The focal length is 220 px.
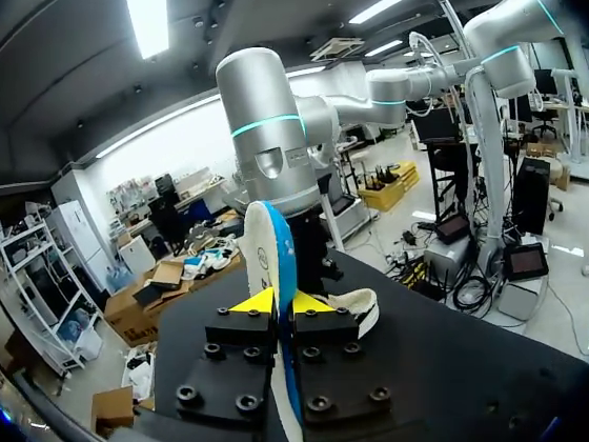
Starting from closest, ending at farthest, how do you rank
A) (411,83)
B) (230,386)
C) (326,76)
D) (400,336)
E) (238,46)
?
(230,386) → (400,336) → (411,83) → (238,46) → (326,76)

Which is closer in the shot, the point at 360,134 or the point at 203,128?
the point at 203,128

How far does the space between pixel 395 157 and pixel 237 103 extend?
14.194ft

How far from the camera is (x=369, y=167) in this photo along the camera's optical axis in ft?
12.878

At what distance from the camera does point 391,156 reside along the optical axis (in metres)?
4.059

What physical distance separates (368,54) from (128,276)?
293.70 inches

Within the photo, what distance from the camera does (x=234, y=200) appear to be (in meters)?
1.914

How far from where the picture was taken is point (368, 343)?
0.379 m

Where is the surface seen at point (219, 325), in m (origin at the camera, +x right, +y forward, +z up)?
(-0.031, 0.082, -0.044)

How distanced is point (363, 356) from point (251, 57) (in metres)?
0.313

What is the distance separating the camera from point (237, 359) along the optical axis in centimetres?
7.2

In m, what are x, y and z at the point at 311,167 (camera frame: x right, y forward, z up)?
(0.023, 0.290, 0.071)

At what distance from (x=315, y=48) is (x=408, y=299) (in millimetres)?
5941

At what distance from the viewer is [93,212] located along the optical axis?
3154 mm

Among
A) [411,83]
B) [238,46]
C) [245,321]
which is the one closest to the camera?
[245,321]

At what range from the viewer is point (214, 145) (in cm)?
442.7

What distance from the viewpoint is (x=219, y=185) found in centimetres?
441.2

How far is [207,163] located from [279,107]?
186.26 inches

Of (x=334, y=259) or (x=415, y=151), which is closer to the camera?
(x=334, y=259)

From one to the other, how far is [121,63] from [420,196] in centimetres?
463.9

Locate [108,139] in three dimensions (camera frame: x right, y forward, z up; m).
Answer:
(-3.807, 3.149, 1.627)

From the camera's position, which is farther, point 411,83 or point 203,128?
point 203,128

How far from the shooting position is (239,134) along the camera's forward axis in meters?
0.258
